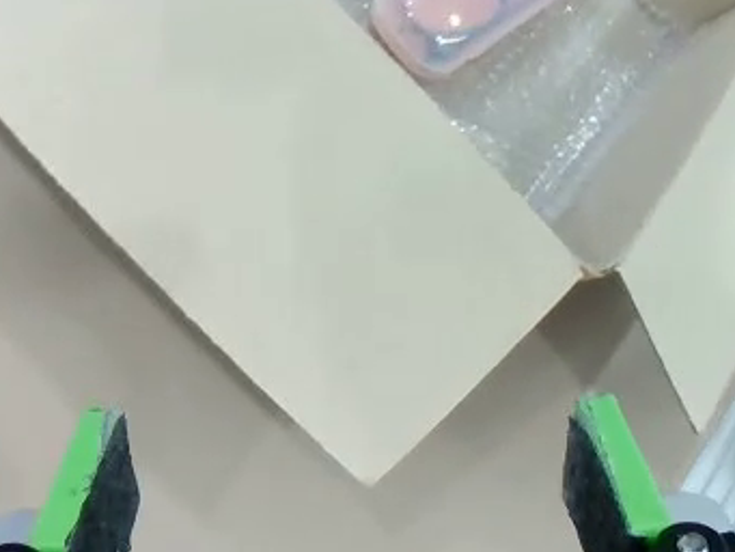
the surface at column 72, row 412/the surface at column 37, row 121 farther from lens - The surface at column 72, row 412
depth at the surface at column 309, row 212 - 298 mm
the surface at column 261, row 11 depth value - 290 mm
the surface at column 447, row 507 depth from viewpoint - 391 mm
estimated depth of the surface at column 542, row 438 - 418 mm
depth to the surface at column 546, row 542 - 411 mm
